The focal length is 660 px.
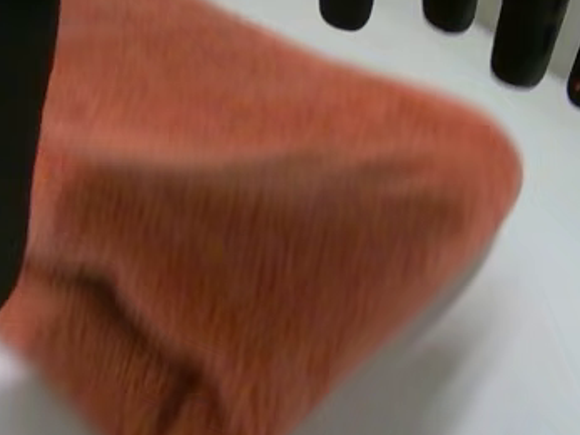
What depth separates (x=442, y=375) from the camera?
14.38 inches

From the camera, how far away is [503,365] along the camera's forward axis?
38.2 centimetres

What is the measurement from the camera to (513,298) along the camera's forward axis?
1.377 feet

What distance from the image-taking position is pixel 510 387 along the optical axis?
14.70 inches

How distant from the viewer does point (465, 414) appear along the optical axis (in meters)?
0.353

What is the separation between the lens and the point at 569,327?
0.416m

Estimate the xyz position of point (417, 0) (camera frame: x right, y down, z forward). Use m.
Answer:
(0.125, -0.211, 0.650)

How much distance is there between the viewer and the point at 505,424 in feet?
1.168

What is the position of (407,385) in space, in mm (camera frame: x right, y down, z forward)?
(64, 92, 355)

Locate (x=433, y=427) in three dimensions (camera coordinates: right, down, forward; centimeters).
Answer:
(7.7, 11.2, 34.2)

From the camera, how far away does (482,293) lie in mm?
414

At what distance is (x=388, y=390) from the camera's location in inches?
13.74
